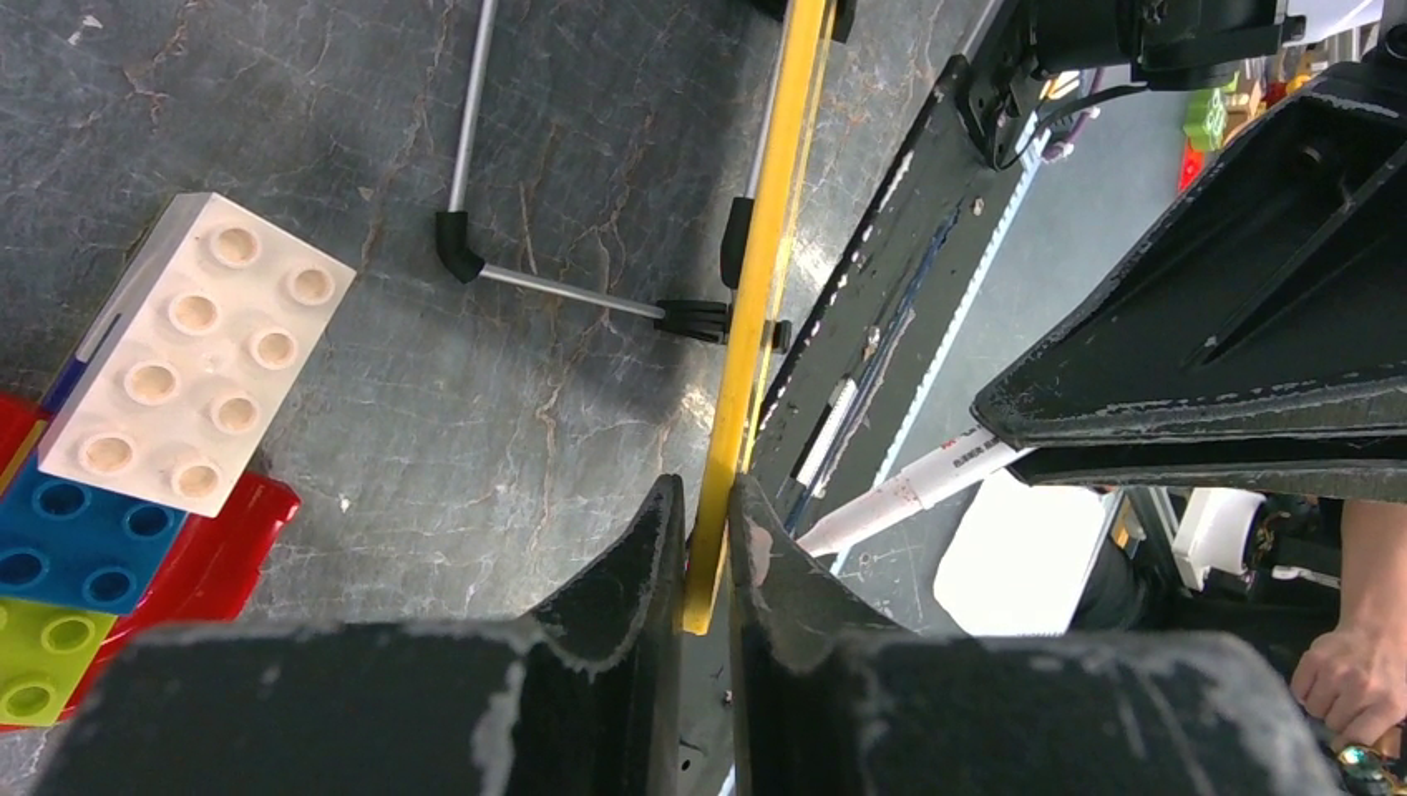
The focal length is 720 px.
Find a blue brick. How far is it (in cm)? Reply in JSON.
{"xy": [85, 538], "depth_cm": 15.7}
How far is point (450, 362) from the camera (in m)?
0.27
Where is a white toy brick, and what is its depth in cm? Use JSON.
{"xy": [231, 291], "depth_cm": 15.0}
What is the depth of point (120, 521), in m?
0.16
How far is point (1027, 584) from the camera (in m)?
0.67
